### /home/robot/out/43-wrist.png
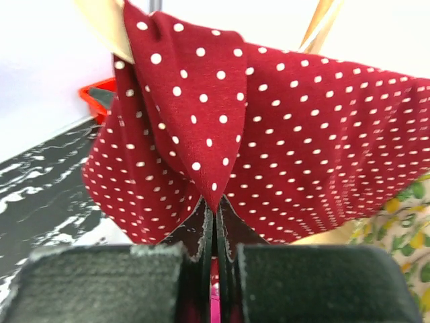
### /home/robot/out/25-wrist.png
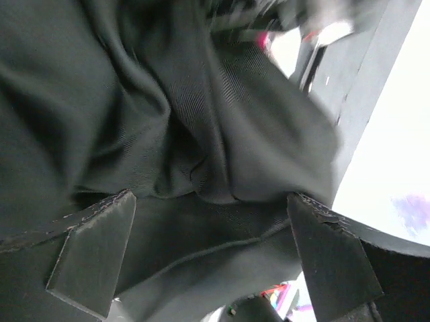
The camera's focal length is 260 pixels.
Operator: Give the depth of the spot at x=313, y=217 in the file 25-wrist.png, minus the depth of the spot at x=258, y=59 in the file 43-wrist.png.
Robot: -2.0cm
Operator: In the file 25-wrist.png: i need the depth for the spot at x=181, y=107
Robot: About 14.0cm
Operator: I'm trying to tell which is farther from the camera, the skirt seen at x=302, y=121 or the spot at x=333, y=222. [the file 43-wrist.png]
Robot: The spot at x=333, y=222
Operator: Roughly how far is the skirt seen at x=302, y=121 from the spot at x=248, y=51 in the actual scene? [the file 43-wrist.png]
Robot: About 5.4cm
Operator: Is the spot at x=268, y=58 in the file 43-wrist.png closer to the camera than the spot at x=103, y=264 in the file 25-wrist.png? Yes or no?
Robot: No
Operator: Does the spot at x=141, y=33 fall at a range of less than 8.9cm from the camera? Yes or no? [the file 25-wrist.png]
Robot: No
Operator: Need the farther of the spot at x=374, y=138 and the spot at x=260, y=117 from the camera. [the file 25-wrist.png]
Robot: The spot at x=374, y=138
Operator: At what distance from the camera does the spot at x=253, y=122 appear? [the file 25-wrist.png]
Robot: About 13.8cm
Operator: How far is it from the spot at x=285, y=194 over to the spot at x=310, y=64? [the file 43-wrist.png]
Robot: About 9.5cm
